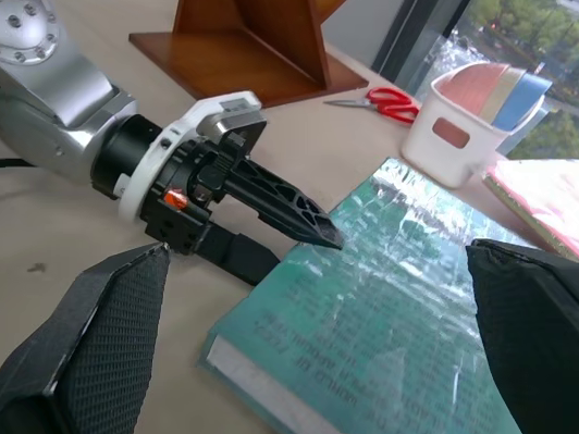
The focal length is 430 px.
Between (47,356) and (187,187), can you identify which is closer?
(47,356)

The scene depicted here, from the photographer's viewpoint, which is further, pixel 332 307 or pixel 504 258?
pixel 332 307

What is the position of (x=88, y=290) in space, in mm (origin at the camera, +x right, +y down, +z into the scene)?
(-34, 13, 72)

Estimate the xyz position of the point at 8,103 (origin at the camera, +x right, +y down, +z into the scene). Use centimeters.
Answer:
(-14.0, -5.6, 20.6)

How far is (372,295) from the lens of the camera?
23.3 cm

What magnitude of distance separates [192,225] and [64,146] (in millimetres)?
78

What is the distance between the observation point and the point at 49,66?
208 mm

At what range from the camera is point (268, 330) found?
0.20 m

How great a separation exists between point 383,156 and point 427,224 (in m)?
0.20

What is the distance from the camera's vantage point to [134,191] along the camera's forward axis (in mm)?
228

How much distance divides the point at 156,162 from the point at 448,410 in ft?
0.60

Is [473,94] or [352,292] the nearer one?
[352,292]

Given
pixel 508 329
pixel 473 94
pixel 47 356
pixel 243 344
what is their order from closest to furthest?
1. pixel 47 356
2. pixel 508 329
3. pixel 243 344
4. pixel 473 94

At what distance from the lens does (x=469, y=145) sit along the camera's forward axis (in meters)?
0.41

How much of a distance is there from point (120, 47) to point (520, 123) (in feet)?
1.35

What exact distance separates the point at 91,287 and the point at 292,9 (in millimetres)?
454

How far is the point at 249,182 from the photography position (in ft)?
0.78

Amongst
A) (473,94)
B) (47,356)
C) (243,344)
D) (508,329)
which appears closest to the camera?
(47,356)

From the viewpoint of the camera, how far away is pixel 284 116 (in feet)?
1.55

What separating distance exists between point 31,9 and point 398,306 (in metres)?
0.24

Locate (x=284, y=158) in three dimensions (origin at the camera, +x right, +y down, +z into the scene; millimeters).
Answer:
(-5, -56, 411)

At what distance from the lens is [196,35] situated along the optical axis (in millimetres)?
518

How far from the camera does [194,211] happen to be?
9.31 inches
